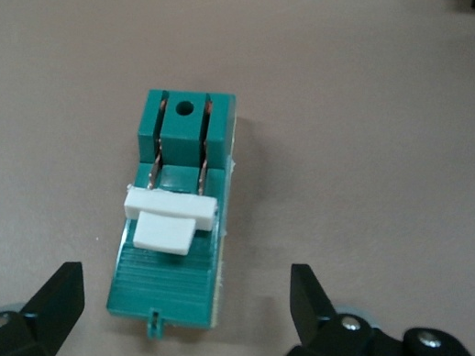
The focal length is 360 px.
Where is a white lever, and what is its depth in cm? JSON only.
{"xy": [168, 219], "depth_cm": 14.6}
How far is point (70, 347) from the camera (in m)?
0.17
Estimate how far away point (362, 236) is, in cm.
18.2
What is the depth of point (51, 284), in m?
0.13
